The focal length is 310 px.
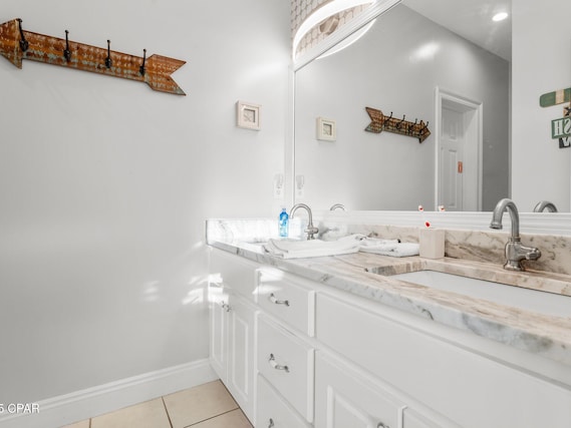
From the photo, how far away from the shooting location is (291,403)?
965mm

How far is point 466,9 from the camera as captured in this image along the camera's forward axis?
1.16 metres

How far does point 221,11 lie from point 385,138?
1.25 metres

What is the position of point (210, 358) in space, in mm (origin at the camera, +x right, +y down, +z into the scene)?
(-431, 829, 1787)

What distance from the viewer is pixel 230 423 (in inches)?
57.1

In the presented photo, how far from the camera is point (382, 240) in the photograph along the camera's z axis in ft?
4.56

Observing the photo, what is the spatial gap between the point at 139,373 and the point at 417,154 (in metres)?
1.75

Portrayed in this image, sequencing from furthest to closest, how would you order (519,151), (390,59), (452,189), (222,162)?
(222,162), (390,59), (452,189), (519,151)

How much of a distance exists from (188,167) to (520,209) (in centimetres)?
153

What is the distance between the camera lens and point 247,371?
1.27 meters

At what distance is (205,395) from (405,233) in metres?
1.35

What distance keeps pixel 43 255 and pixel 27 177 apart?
1.15ft

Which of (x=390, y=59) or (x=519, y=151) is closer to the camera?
(x=519, y=151)

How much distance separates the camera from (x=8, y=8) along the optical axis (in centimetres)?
134

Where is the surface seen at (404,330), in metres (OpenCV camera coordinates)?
(0.24, 0.23, 0.61)

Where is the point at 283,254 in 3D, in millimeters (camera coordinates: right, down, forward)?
(-7, 141, 1094)

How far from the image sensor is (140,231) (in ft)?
5.35

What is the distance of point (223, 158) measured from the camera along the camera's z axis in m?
1.85

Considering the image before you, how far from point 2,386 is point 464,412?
1.77 meters

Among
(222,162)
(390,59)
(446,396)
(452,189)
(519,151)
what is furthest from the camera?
(222,162)

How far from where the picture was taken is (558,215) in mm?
912

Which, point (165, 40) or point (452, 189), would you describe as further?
point (165, 40)

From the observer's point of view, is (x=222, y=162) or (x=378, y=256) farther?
(x=222, y=162)
